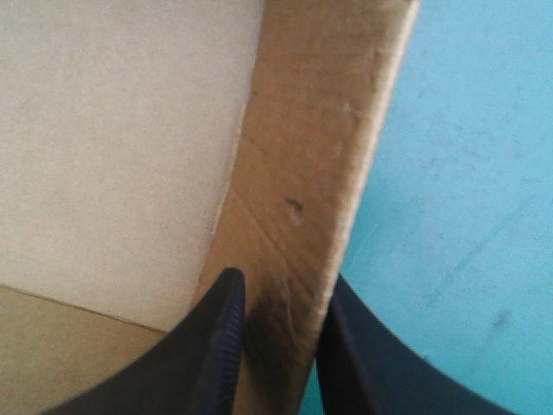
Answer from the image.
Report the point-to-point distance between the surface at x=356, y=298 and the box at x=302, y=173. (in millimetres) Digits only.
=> 33
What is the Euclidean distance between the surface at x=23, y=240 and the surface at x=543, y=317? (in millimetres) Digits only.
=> 244
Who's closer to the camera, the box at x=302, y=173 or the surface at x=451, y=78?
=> box at x=302, y=173
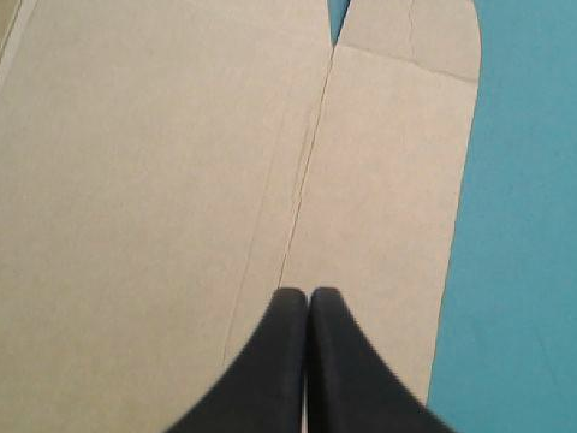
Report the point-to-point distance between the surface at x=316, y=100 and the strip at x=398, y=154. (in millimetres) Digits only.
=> 62
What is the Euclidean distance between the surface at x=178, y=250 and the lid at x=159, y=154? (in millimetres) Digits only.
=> 58
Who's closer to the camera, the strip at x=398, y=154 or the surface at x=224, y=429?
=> surface at x=224, y=429
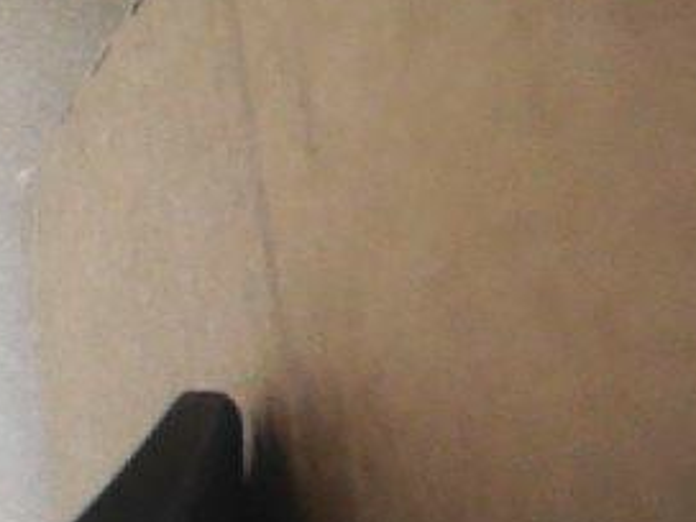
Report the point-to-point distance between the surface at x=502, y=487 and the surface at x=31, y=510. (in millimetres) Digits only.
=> 148
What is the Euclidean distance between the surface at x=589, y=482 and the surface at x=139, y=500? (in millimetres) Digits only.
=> 39
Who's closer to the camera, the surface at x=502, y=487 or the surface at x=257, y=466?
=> surface at x=502, y=487
